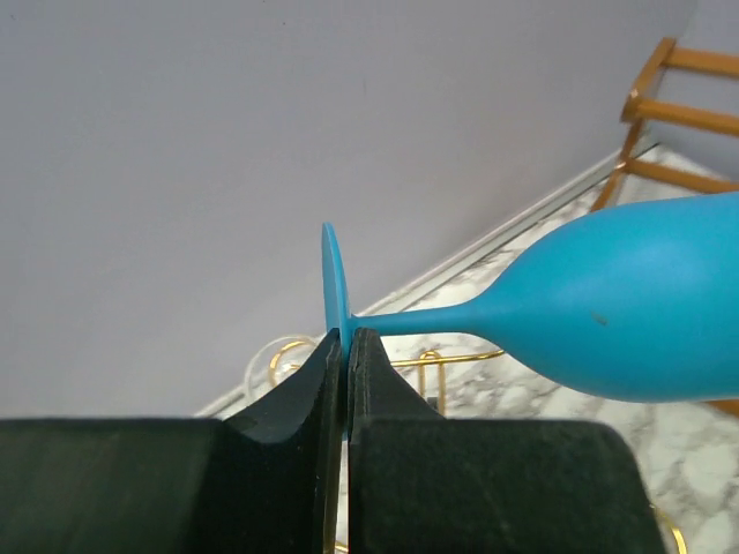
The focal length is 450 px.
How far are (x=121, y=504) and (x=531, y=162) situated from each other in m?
0.717

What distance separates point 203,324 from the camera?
529 mm

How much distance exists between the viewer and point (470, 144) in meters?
0.577

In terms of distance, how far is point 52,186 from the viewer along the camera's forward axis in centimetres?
34.8

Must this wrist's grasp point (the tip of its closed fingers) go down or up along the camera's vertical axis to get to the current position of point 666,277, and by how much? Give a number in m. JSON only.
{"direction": "up", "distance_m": 0.020}

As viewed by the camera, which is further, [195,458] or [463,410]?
[463,410]

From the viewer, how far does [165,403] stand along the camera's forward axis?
580 millimetres

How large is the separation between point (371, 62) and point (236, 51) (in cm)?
13.1

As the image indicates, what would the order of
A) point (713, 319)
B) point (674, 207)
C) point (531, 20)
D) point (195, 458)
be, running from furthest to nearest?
point (531, 20) > point (674, 207) > point (713, 319) > point (195, 458)

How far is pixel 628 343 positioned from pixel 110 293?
446mm

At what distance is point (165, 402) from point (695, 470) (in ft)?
2.046

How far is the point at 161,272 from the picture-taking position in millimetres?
452

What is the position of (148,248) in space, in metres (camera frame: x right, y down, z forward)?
(-0.214, -0.033, 0.427)

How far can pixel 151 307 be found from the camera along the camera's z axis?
473mm

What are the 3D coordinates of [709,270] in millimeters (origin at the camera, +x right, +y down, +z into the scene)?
(106, -4, 142)

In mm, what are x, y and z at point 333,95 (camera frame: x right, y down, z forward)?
(-39, -179, 429)

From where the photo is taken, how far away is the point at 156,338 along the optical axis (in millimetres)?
504

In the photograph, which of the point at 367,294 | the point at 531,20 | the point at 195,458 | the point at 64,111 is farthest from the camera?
the point at 367,294

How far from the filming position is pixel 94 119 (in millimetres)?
335

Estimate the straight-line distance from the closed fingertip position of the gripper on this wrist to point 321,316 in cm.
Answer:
49.4

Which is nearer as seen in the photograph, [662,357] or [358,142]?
[662,357]

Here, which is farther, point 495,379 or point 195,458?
point 495,379

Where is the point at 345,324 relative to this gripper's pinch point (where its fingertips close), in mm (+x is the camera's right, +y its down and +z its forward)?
(-2, -5, -7)

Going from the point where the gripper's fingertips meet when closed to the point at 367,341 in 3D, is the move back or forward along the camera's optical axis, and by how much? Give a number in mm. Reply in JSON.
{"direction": "back", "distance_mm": 20}

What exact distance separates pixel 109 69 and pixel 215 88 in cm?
7.6

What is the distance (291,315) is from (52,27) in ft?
1.277

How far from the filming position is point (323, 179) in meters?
0.488
